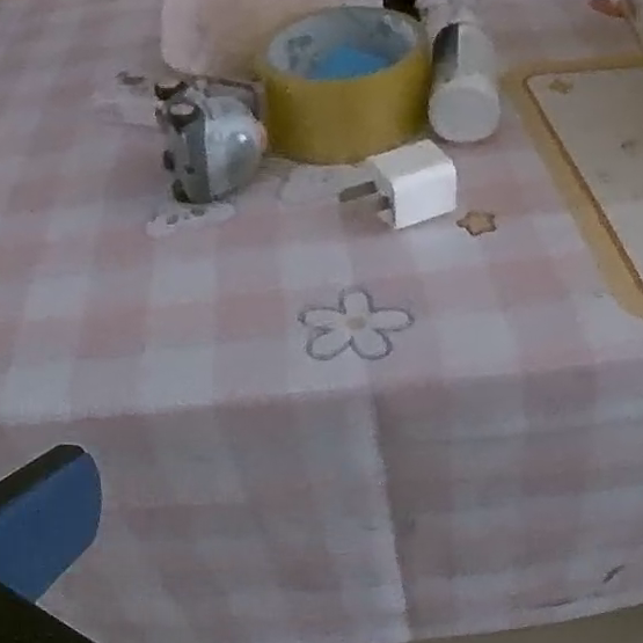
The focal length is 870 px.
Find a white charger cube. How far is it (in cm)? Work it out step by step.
Location: (413, 188)
Opposite edges: (378, 196), (456, 170)
Apparent size = sqrt((456 - 378)**2 + (196 - 170)**2) = 82 px
Real size ~ 3.3 cm
Distance = focal length * real size / apparent size = 870 * 3.3 / 82 = 35.0 cm
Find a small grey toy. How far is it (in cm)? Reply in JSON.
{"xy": [206, 145], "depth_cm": 35.6}
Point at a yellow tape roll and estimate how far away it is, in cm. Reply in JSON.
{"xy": [345, 87], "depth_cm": 37.6}
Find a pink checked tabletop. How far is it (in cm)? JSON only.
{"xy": [334, 371], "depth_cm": 29.4}
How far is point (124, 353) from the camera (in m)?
0.305
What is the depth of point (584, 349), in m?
0.297
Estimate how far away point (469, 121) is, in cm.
39.6
